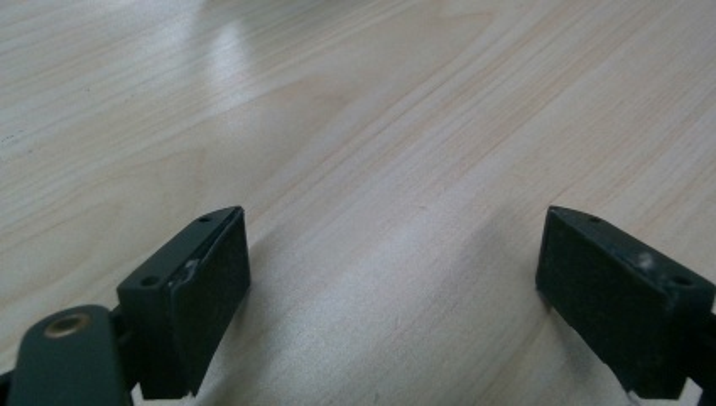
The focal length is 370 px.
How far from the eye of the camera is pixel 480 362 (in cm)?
9.3

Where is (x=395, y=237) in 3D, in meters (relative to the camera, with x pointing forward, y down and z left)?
(0.109, 0.010, -0.011)

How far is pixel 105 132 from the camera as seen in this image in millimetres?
127

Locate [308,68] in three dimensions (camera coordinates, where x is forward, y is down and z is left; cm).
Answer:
(14.3, -5.3, 2.0)

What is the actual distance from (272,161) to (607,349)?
0.333 feet

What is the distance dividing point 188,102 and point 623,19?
18.7 centimetres

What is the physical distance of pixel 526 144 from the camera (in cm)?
12.6

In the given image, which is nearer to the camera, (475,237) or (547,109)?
(475,237)

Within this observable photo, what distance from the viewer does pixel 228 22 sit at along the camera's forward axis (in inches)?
6.14

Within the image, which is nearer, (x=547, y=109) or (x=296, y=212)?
(x=296, y=212)

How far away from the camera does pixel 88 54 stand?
0.477ft

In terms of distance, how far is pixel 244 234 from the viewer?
87 millimetres

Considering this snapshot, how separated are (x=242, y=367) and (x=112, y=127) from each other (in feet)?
0.315

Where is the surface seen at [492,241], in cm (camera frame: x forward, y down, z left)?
(10.9, 1.1, -4.0)

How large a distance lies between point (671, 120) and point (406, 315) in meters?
0.122

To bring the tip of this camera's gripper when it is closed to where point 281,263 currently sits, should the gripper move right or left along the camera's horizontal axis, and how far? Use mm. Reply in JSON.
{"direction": "left", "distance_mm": 32}

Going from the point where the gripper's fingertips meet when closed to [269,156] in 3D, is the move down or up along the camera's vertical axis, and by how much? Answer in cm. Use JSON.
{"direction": "up", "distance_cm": 2.3}

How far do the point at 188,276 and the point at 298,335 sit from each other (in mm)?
41

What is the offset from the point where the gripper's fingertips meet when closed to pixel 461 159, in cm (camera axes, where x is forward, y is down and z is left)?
(0.9, -2.2, -2.5)

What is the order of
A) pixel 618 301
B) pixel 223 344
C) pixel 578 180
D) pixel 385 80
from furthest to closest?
1. pixel 385 80
2. pixel 578 180
3. pixel 223 344
4. pixel 618 301

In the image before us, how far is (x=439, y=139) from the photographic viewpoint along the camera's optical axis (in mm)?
127

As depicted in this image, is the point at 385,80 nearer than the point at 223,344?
No

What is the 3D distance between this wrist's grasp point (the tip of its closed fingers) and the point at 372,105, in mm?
48

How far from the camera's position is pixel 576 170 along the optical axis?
0.121 m

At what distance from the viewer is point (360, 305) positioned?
100 millimetres

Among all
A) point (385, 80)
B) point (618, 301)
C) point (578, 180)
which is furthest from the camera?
point (385, 80)

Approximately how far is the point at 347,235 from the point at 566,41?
0.416 feet
